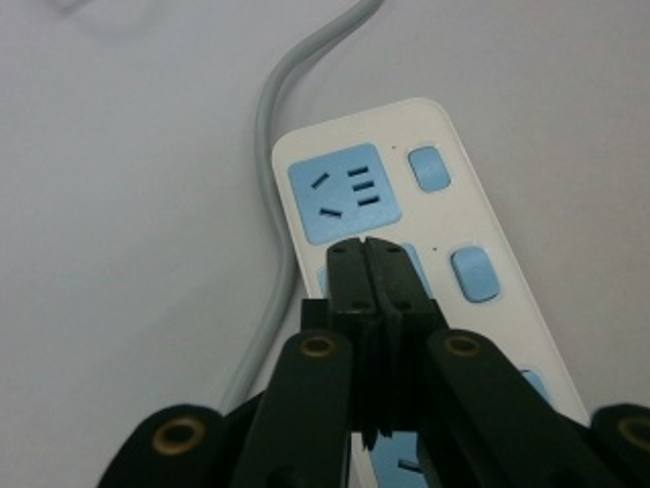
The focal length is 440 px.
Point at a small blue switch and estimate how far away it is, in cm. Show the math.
Position in the image: (427, 161)
Edges: (421, 149), (439, 191)
Apparent size = √((439 − 421)² + (191 − 149)²) = 46 px
Physical size ≈ 1.8 cm
Depth = focal length × physical size / apparent size = 440 × 1.8 / 46 = 17.2 cm
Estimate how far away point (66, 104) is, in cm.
22.2
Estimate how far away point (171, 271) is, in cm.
18.6
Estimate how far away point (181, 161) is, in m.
0.20
